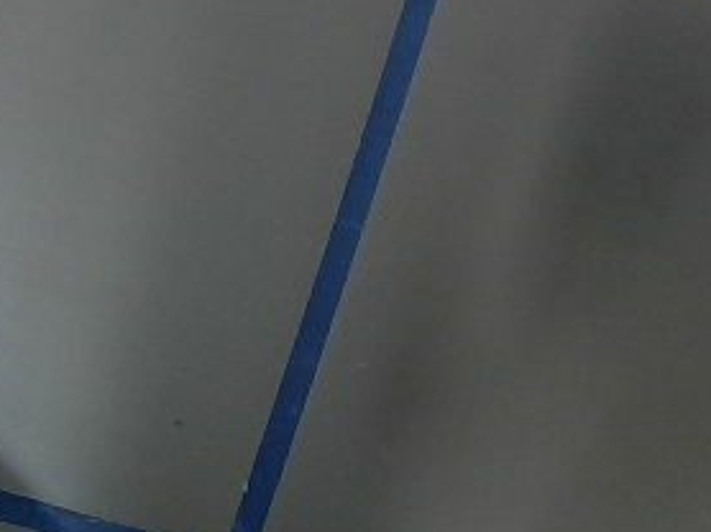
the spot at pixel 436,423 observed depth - 0.400 meters
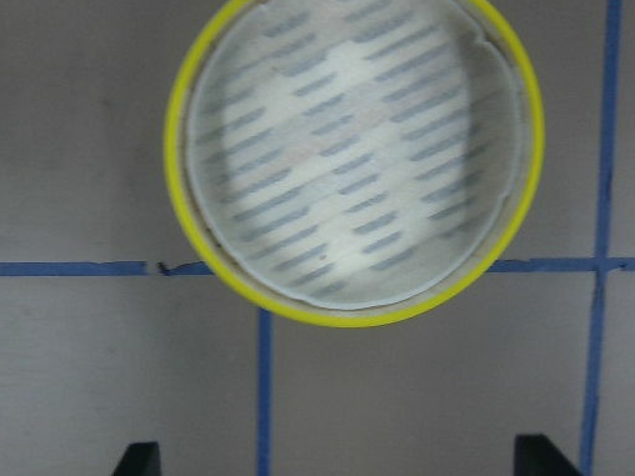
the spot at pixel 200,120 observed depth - 0.352 meters
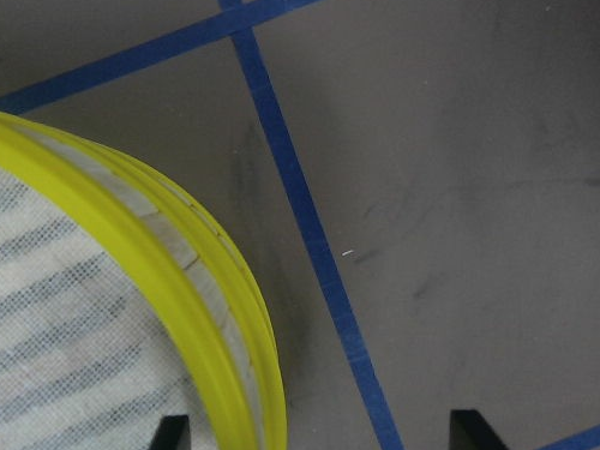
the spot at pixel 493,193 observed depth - 0.255 meters
